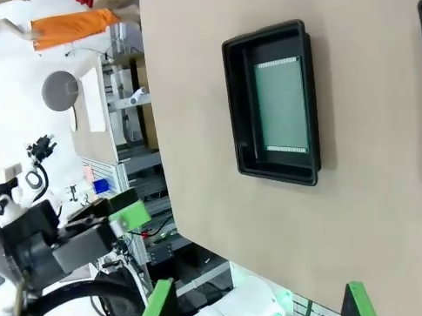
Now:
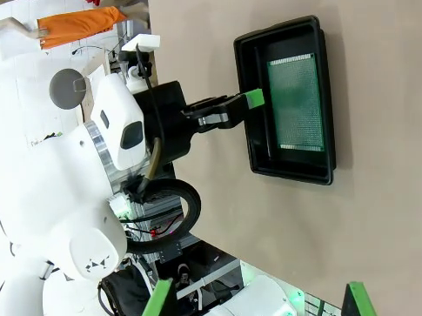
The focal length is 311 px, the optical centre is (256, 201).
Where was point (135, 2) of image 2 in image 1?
[128, 4]
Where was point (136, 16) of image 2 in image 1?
[128, 18]
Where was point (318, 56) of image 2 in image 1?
[303, 59]
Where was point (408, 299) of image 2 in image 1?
[393, 297]
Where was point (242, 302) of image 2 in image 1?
[232, 303]
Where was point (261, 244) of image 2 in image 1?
[249, 244]
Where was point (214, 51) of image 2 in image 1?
[203, 55]
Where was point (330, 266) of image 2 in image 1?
[316, 266]
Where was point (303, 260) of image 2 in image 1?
[290, 260]
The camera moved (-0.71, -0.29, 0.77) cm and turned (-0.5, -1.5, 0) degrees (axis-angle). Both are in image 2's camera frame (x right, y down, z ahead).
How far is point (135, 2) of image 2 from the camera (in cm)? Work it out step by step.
Match in image 1: (128, 4)
Lens distortion: too large to triangulate
Estimated depth ≈ 237.0 cm
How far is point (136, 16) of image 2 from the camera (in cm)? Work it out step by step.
Match in image 1: (128, 18)
Lens distortion: too large to triangulate
Estimated depth ≈ 219.1 cm
